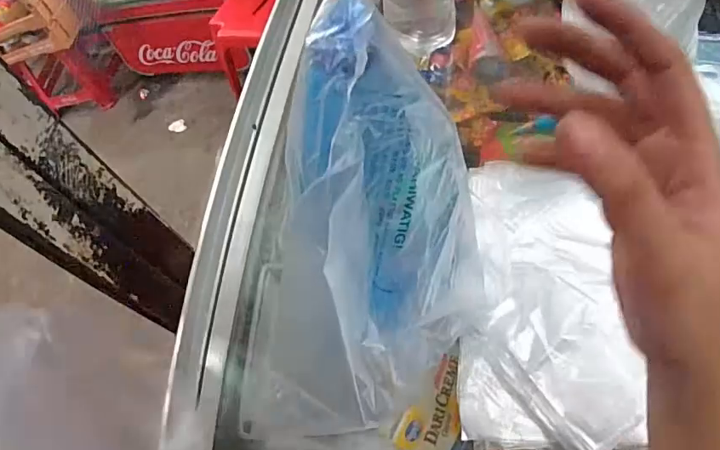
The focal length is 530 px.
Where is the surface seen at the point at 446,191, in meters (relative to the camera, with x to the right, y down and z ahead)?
(0.046, -0.019, 0.280)

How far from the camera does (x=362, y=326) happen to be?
0.889 feet

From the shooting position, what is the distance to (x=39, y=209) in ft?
1.25

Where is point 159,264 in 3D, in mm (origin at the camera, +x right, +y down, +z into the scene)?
(-223, 38, 553)

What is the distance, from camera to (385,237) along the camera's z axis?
0.27 meters

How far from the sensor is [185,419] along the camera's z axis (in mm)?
418

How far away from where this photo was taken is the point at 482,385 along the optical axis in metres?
0.40

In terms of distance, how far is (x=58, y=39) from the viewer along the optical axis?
148.7 cm

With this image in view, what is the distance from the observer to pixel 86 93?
2.06 meters

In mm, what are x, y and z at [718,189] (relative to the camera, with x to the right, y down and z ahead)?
(110, -16, 135)

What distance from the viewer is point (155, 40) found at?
1.67 meters

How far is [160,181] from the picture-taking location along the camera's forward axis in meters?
1.74
